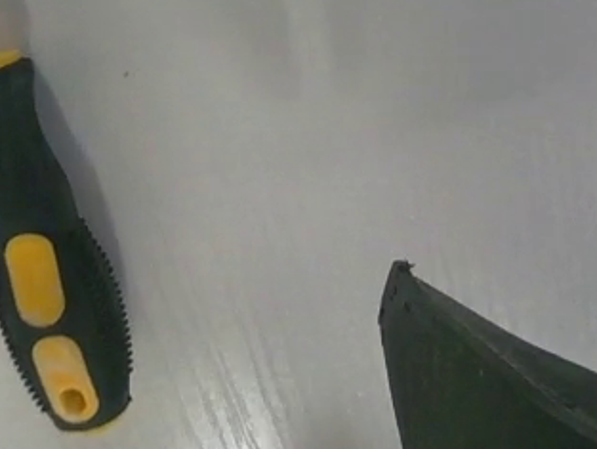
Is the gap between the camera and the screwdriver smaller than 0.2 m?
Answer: yep
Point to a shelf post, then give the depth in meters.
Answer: not found
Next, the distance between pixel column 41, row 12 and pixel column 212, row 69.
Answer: 0.035 m
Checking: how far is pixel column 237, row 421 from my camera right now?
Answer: 0.205 m
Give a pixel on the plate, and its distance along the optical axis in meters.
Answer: not found
